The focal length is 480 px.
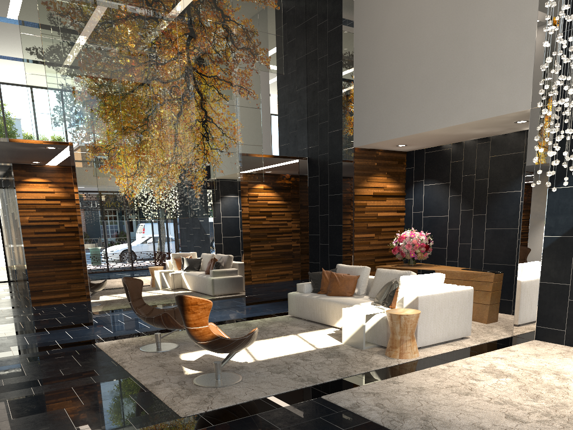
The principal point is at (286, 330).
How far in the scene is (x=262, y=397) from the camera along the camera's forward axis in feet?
14.3

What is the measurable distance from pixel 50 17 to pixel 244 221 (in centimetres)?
659

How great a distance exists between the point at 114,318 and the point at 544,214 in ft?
21.2

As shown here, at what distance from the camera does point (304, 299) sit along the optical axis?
300 inches

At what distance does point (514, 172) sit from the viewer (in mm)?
7393

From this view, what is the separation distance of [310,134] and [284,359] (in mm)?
5643

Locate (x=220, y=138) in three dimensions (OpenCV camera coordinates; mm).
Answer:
(-1033, -3006, 7520)

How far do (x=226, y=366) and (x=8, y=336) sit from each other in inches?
156

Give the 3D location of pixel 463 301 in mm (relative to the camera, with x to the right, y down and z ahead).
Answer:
(2237, -372, 6096)

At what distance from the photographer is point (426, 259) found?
9047 mm

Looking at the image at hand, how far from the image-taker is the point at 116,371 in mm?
5278

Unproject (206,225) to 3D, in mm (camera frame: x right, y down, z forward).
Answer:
(-1423, -1884, 8612)

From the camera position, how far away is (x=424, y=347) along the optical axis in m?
5.91

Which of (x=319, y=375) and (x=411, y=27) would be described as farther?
(x=411, y=27)

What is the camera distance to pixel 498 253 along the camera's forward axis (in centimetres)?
780

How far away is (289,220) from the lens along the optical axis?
13.0 metres

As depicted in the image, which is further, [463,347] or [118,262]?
[118,262]

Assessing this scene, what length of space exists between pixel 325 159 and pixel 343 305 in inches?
143

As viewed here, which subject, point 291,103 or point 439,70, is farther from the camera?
point 291,103

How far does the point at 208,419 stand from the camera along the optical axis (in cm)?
390

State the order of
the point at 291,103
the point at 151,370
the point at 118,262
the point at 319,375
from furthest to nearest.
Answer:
the point at 291,103
the point at 118,262
the point at 151,370
the point at 319,375

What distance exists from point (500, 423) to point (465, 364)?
1.60 m

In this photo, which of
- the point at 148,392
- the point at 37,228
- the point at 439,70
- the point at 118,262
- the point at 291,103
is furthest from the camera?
the point at 37,228
